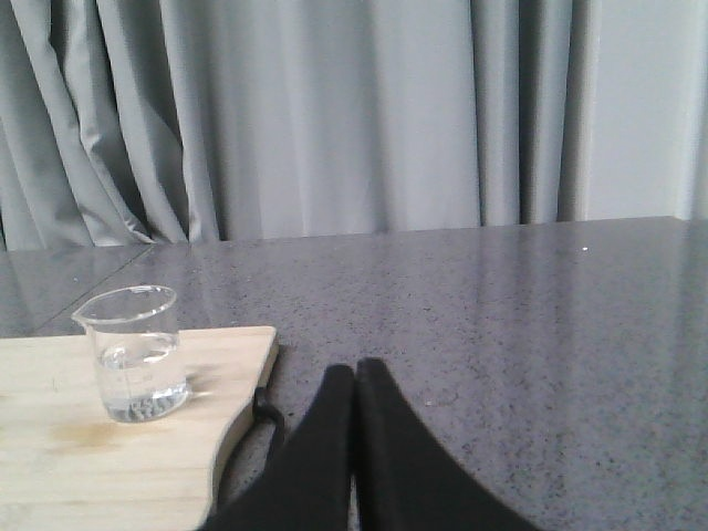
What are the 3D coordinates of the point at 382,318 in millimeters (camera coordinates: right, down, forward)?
(20, 54, 452)

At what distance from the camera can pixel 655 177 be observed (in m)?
0.683

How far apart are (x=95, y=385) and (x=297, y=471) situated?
1.008 ft

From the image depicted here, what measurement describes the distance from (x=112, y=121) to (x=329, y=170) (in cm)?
27.2

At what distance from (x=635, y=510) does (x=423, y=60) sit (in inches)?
20.88

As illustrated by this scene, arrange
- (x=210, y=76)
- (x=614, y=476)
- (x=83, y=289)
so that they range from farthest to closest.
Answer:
(x=210, y=76)
(x=83, y=289)
(x=614, y=476)

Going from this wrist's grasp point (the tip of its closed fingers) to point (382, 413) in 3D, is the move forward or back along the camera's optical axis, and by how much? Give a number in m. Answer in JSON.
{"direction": "back", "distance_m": 0.028}

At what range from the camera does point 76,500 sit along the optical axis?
23.6 centimetres

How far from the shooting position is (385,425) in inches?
3.39

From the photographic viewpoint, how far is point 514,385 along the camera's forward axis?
338 mm

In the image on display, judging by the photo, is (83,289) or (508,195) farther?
(508,195)

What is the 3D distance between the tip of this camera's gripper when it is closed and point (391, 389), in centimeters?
2.1

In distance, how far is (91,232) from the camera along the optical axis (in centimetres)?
73.5

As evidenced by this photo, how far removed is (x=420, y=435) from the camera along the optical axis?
8.3 cm

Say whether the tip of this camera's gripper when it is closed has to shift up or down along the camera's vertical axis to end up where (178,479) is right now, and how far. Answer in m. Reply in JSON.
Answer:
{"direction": "down", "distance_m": 0.070}

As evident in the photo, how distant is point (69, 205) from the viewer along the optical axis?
0.724m

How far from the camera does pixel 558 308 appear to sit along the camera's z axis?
449 millimetres

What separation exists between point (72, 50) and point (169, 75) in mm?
108

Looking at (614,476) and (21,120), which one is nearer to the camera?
(614,476)

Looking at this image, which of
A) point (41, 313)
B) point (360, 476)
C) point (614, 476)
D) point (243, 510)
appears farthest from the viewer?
point (41, 313)

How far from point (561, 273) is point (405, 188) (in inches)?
9.64

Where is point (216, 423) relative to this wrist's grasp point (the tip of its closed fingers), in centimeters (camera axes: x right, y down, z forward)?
(-7.6, 5.7, 17.0)

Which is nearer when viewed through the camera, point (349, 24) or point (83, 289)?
point (83, 289)

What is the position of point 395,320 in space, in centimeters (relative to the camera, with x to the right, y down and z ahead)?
(3.1, 5.5, 44.5)

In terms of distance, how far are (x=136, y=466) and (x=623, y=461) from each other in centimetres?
23.4

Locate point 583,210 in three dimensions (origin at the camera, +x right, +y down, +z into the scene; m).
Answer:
(0.290, -0.056, 0.700)

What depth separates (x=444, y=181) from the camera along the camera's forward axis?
2.272 ft
